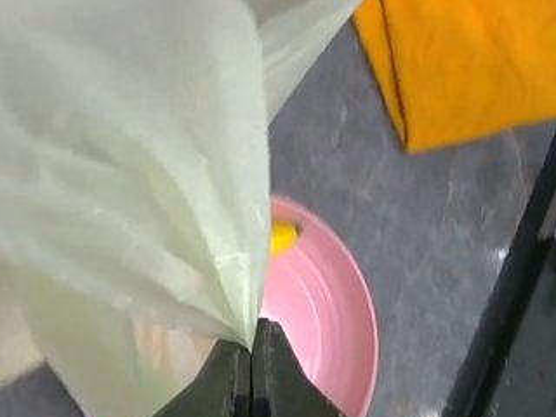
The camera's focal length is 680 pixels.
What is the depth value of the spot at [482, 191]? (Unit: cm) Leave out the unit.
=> 54.9
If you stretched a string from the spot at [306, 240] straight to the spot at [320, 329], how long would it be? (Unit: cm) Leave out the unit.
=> 6.2
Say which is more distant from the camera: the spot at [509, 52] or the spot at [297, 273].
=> spot at [509, 52]
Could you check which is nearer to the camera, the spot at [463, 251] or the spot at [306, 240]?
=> spot at [306, 240]
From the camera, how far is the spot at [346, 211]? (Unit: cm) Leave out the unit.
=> 49.2
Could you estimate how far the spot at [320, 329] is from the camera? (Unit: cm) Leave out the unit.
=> 45.9
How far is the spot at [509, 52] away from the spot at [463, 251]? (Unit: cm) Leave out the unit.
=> 16.6
